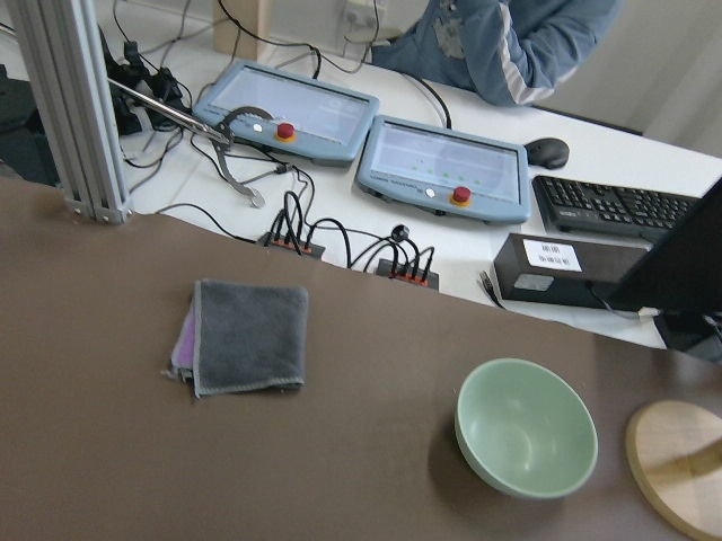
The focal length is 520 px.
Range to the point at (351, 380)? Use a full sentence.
The photo places the point at (351, 380) at a depth of 539 mm.
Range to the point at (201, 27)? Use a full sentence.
The photo places the point at (201, 27) at a depth of 1142 mm.
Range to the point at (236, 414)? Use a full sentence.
The photo places the point at (236, 414) at a depth of 495 mm.
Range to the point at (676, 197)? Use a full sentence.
The photo places the point at (676, 197) at a depth of 1000 mm.
